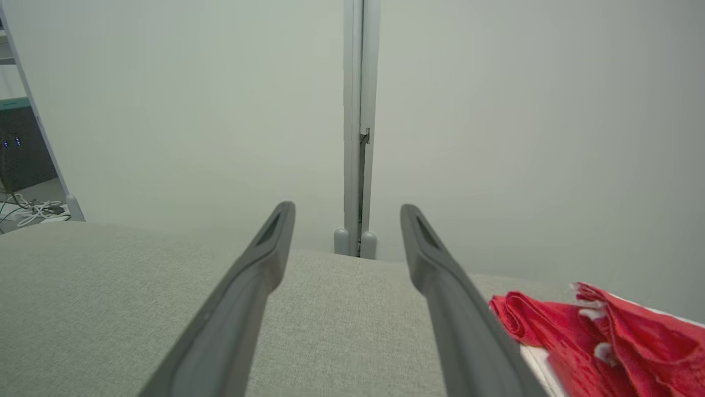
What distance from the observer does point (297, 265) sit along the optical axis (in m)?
0.376

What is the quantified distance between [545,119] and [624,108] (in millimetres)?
128

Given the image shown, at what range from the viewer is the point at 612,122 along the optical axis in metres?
0.467

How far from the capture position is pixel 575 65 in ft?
1.477

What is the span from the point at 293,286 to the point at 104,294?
22.0 cm

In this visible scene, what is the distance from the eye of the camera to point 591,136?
0.484 metres

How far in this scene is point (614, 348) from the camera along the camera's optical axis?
7.22 inches

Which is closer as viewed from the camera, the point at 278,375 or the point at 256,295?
the point at 256,295

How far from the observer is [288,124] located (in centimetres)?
61.4

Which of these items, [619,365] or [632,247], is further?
[632,247]

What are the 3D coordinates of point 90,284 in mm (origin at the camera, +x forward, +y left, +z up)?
(318, 321, -111)

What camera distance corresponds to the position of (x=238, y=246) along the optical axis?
0.422m

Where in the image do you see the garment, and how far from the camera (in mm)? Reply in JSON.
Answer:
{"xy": [600, 336], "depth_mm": 230}

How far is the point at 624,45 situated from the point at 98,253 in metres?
0.896

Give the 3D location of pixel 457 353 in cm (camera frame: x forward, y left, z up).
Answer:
(5.9, -2.4, -3.5)

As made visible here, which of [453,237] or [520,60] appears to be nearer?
[520,60]

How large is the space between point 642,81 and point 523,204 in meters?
0.283

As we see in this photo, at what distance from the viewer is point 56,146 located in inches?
31.96
